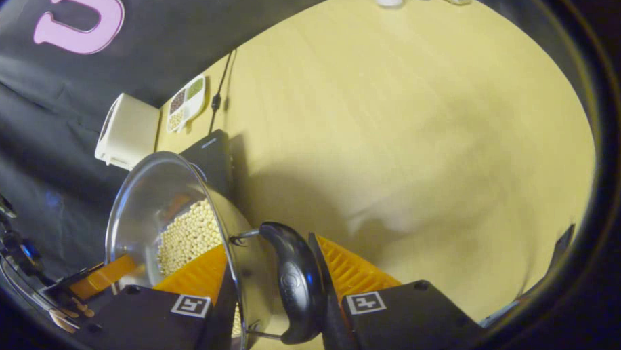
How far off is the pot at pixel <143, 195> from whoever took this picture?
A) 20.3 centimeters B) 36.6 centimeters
A)
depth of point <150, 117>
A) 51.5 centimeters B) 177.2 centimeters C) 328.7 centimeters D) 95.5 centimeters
A)
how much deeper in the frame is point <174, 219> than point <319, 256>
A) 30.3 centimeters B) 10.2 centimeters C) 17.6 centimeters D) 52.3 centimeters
B)
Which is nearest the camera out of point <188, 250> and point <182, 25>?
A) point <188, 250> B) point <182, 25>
A)
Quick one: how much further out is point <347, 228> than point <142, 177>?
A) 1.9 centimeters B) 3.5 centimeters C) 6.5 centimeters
C)
